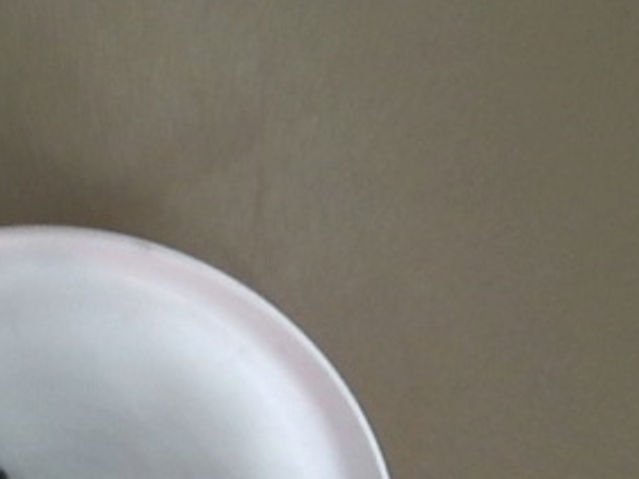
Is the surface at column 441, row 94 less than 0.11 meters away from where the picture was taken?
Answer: No
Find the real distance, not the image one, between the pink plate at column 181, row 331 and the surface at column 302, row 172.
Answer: 0.054 meters
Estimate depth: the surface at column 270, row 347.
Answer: 0.229 meters
